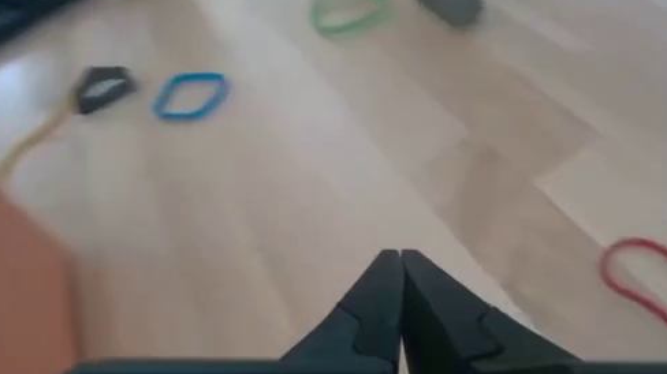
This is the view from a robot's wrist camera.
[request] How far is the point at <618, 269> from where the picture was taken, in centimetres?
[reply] ~18.6 centimetres
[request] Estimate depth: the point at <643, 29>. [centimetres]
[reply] ~26.2 centimetres
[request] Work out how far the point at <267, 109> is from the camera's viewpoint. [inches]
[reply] ~13.0 inches
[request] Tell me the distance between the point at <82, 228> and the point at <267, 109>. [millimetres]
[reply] ~154 millimetres
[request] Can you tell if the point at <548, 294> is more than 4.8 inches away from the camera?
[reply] yep
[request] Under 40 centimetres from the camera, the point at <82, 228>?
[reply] yep
